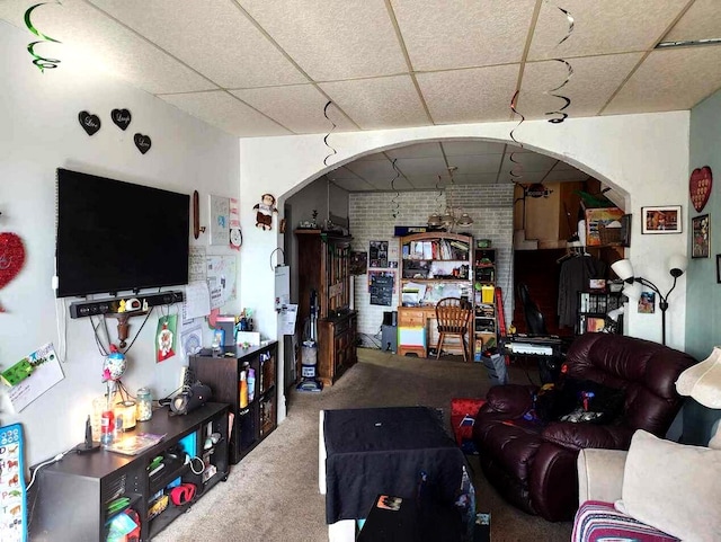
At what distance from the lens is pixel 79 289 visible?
2.22m

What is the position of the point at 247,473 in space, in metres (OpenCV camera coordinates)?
(-0.78, 1.40, 2.99)

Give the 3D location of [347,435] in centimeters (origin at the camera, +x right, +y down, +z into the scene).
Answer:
(-7, 89, 236)

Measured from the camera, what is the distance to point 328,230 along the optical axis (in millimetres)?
5348

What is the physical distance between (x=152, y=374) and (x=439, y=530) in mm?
2030

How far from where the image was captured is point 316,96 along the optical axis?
2.76 m

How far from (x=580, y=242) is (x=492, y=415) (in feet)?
7.00

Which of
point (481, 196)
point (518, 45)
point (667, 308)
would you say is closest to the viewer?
point (518, 45)

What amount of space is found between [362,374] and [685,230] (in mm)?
3706

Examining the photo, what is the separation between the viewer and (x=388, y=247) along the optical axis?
7.14m

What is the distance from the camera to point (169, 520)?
2412 millimetres

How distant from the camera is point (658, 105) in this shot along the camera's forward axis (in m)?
2.88

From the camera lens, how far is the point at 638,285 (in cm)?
310

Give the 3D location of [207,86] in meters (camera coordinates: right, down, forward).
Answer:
(-0.92, -1.11, 2.62)

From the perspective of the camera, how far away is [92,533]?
6.34 ft

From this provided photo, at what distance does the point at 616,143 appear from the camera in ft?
10.2

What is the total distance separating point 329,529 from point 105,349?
1570 mm

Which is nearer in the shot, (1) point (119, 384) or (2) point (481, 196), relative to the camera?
(1) point (119, 384)

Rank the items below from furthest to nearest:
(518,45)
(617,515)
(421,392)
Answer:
(421,392) → (518,45) → (617,515)

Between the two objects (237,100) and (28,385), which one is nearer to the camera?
(28,385)

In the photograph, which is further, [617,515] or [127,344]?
[127,344]

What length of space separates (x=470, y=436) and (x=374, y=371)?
2.35m

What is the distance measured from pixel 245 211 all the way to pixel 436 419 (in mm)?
2401
